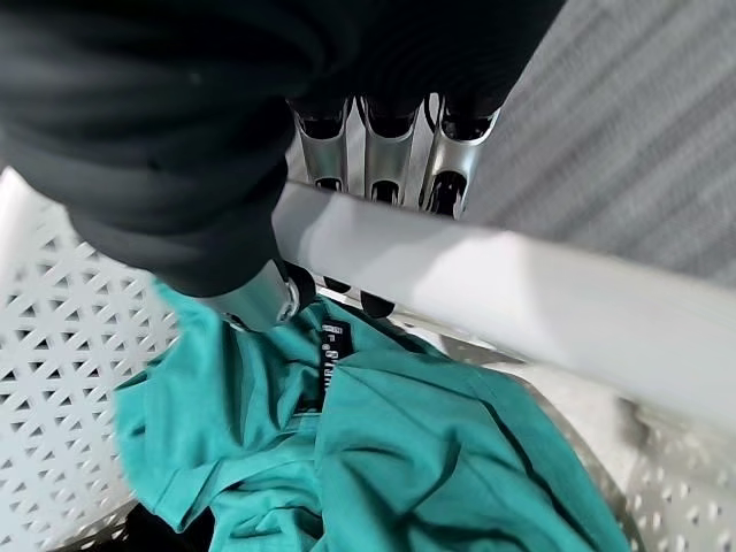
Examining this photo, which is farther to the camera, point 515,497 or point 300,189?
point 515,497

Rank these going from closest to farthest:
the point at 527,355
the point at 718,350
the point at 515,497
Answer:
the point at 718,350, the point at 527,355, the point at 515,497

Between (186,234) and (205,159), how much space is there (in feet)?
0.046

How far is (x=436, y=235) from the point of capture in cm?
9.8

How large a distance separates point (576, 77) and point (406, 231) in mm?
686

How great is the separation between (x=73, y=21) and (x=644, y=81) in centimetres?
76.0

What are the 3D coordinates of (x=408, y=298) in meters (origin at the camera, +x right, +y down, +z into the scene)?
(0.017, 0.001, 0.102)

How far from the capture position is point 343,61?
0.191 ft

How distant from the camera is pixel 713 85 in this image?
0.517 m

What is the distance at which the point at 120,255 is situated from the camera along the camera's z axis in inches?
2.73

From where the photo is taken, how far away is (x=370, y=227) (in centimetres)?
10.3

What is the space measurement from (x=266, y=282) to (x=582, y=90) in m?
0.710

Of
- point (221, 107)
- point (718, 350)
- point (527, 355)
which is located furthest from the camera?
point (527, 355)

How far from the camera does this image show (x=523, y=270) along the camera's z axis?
0.291 ft

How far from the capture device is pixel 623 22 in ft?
1.835

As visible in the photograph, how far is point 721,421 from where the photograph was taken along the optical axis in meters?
0.074

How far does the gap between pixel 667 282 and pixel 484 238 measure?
4.0 centimetres

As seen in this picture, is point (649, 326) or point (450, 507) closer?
point (649, 326)

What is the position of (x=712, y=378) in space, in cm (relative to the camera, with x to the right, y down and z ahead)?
(7.2, 1.7, 7.3)

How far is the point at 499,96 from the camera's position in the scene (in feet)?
0.276

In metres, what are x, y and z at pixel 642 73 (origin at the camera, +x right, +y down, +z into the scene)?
(0.445, -0.335, 0.553)

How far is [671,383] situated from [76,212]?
116 mm

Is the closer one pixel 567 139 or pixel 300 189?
pixel 300 189
